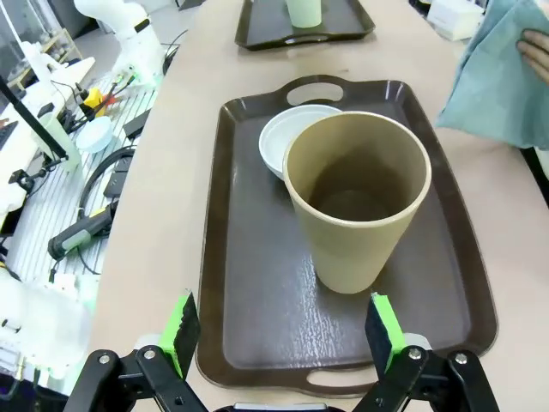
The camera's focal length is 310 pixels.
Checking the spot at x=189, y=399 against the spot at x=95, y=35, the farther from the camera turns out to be the spot at x=95, y=35.
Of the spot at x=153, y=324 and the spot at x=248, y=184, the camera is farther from the spot at x=248, y=184.
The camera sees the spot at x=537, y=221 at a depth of 289mm.
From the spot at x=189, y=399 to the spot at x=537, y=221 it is 415mm.
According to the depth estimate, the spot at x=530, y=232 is 285mm from the camera.
